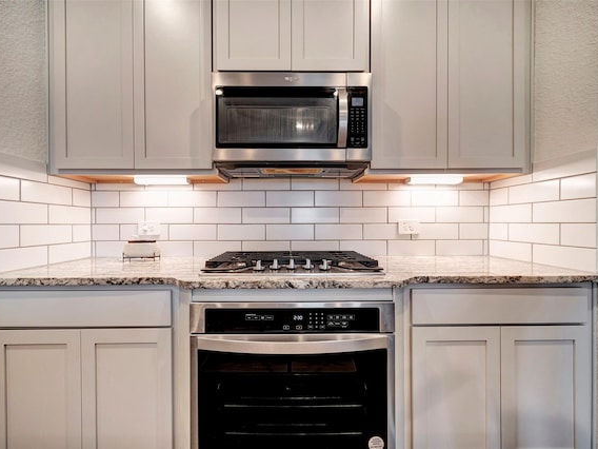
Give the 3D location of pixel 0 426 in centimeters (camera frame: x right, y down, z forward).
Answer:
(-113, 76, 134)

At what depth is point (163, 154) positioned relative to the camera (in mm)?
1650

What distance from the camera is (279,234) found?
2033 mm

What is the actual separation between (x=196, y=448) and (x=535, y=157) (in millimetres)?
1913

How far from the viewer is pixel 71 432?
1353 millimetres

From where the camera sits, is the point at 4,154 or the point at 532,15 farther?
the point at 532,15

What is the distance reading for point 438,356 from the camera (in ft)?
4.62

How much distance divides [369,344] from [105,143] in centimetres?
144

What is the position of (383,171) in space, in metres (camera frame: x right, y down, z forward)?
(0.40, -0.25, 1.69)

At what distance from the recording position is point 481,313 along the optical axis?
1.41 metres

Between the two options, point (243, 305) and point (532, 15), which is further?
point (532, 15)

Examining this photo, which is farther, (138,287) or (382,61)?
(382,61)

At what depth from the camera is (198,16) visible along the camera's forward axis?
5.34ft

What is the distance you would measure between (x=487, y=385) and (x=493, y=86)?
129 cm

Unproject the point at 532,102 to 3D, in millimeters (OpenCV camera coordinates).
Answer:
(1073, -560, 1680)

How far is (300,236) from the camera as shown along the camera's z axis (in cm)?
204

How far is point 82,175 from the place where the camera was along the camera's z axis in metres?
1.67

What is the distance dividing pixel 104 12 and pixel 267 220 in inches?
49.1

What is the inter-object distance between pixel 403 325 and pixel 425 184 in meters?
0.94

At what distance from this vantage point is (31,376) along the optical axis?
4.40 ft

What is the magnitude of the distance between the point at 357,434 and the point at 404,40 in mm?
1691
